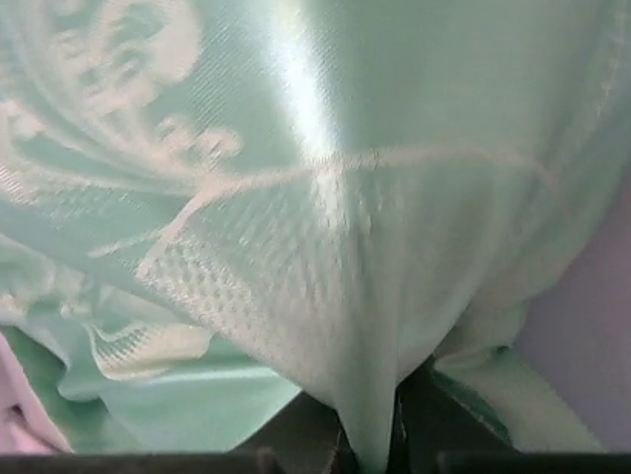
Query: Tell which is farther away: the point at 524,473 or the point at 540,362.
Result: the point at 540,362
Query: How far do you reckon the point at 628,447 is from the point at 445,442?
Result: 122 mm
Query: Measure the straight-line distance from the point at 407,411 to the point at 571,293.
Result: 98 mm
Query: Find the difference in distance from the camera, the point at 571,293 versus the point at 407,411.
Result: 77 mm
Query: Would you say the point at 445,442 is behind the point at 576,460, depth-wise, from the camera's view?
Result: yes
Query: how far the point at 524,473 from the point at 576,460
Result: 3 mm
Query: the depth at the point at 628,447?
Result: 168 mm
